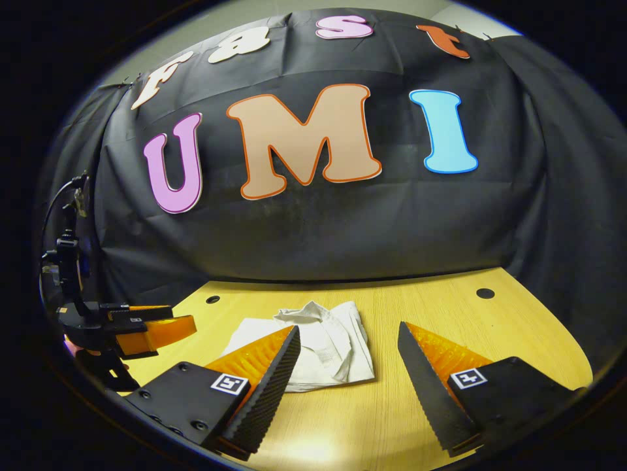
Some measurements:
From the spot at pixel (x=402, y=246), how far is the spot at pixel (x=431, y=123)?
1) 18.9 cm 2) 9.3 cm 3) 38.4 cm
3)
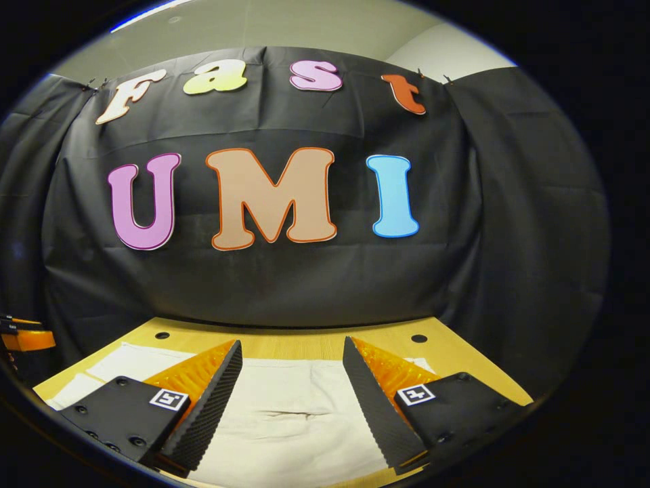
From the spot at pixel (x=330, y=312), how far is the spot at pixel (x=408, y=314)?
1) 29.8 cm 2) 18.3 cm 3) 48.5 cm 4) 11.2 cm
1)
